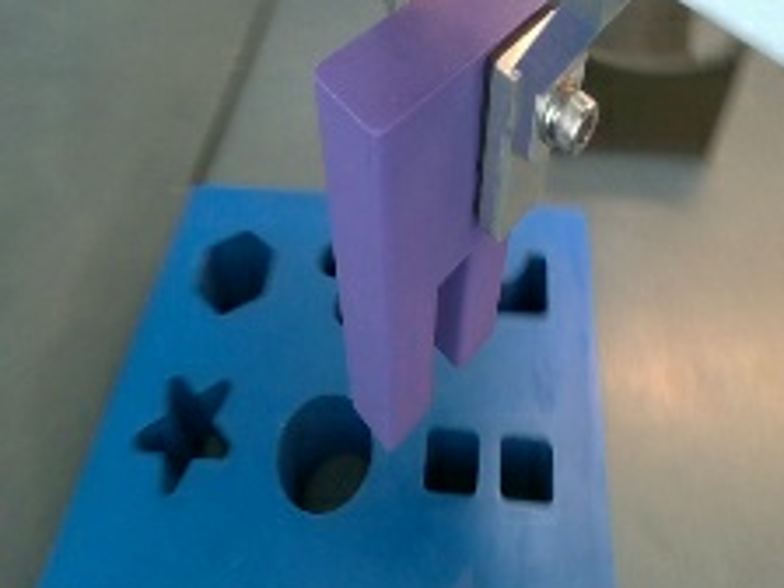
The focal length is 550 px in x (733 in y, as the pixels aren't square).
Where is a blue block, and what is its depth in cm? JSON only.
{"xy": [190, 565], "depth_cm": 22.2}
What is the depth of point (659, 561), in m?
0.266
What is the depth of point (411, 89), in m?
0.115
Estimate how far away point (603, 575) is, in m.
0.216
